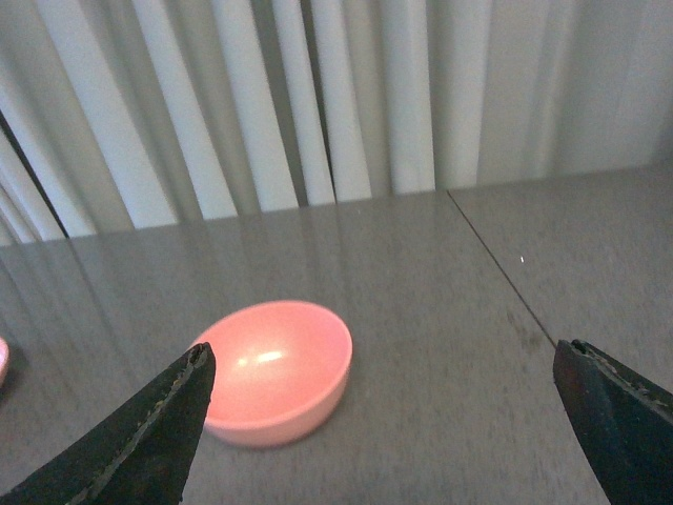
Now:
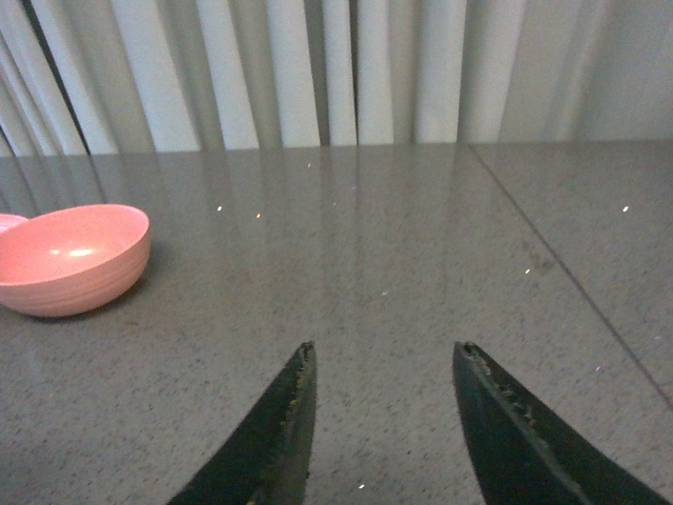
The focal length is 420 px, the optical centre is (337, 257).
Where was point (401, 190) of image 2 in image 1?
[381, 257]
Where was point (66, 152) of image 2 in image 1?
[44, 237]
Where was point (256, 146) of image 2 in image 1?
[234, 214]
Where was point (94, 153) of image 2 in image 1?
[72, 236]
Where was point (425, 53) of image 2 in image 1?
[393, 108]
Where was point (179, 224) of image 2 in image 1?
[156, 320]
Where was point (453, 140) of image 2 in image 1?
[432, 188]
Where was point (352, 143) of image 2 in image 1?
[331, 201]
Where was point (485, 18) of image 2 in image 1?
[449, 69]
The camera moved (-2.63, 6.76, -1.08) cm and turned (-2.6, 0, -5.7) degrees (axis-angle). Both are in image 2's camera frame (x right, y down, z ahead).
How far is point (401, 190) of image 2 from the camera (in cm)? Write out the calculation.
Same point in image 1: (381, 257)
Lens distortion: small
With the camera's turn undone = (381, 257) rotated by (2.6, 0, 5.7) degrees = (382, 242)
Shift in y = 242 − 190 = 52 px
Pixels from centre = 242 − 257 = -15 px
Depth = (focal length × move down − pixels from centre × move ahead) ÷ shift = (420 × 6.76 − (-15) × (-1.08)) ÷ 52 = (2839.2 − 16.2) ÷ 52 = 2823 ÷ 52 = 54.3 cm
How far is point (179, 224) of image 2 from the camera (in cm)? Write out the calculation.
Same point in image 1: (156, 320)
Lens distortion: small
With the camera's turn undone = (156, 320) rotated by (2.6, 0, 5.7) degrees = (152, 283)
Shift in y = 283 − 224 = 59 px
Pixels from centre = 283 − 257 = 26 px
Depth = (focal length × move down − pixels from centre × move ahead) ÷ shift = (420 × 6.76 − 26 × (-1.08)) ÷ 59 = (2839.2 − (-28.08)) ÷ 59 = 2867.28 ÷ 59 = 48.6 cm
